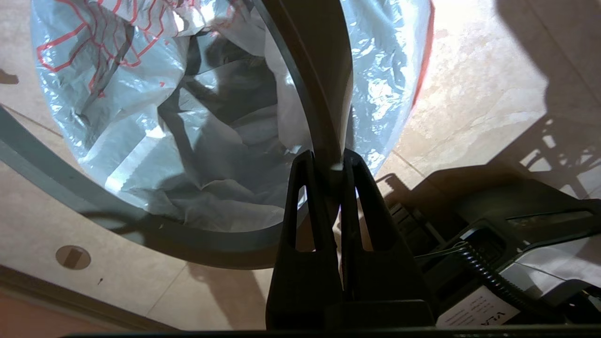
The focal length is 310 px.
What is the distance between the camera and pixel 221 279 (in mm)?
639

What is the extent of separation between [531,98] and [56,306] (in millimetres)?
972

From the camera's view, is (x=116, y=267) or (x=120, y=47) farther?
(x=116, y=267)

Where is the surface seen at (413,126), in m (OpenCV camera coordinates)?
(0.204, -0.082, 0.538)

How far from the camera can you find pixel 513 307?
36.9 cm

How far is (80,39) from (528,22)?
0.606 m

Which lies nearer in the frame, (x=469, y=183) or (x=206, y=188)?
(x=206, y=188)

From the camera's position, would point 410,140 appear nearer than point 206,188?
No

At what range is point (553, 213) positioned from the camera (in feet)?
1.287

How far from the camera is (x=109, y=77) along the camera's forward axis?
0.239m

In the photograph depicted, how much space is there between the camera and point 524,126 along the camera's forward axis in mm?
560

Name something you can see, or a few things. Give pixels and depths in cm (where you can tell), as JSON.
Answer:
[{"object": "grey ring", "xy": [324, 70]}, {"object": "new bag", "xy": [187, 140], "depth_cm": 27.8}, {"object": "floor drain", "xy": [73, 257], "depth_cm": 57.3}]

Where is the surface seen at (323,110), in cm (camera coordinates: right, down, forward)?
(0.8, -2.0, 9.9)

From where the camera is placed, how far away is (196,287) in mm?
640

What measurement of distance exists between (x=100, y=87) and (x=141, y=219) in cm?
10.6

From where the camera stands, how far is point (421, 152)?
22.05 inches

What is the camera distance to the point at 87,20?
0.666 feet

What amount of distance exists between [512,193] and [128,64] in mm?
605
